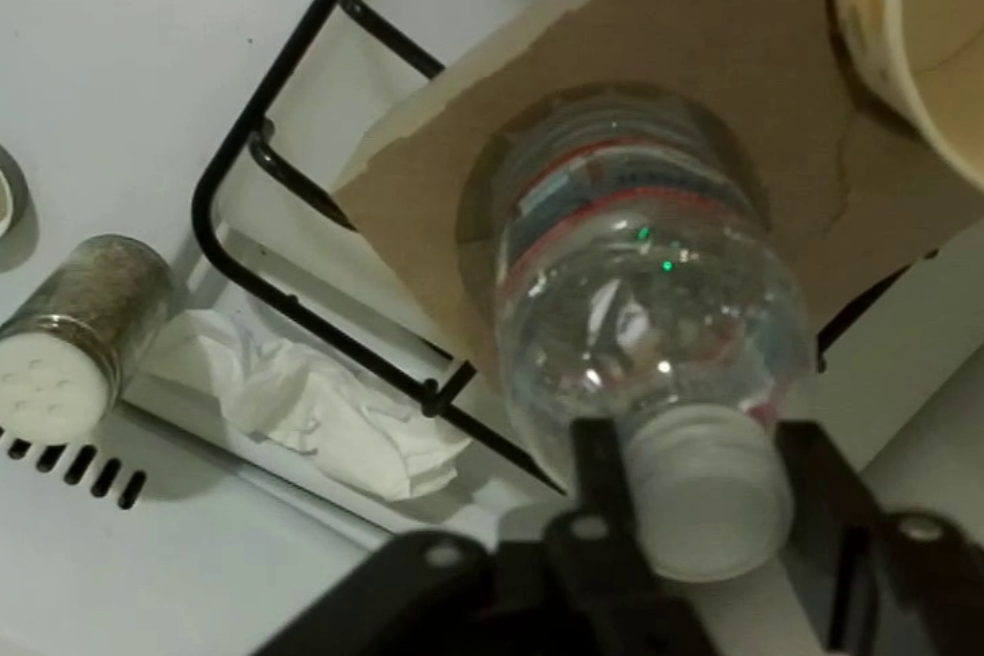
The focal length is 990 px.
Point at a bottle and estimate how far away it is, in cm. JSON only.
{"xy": [651, 328], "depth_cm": 17.8}
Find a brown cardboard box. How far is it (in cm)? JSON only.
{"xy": [694, 12], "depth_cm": 23.8}
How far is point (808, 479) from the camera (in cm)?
14.8
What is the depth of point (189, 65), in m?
0.354
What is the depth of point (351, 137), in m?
0.360
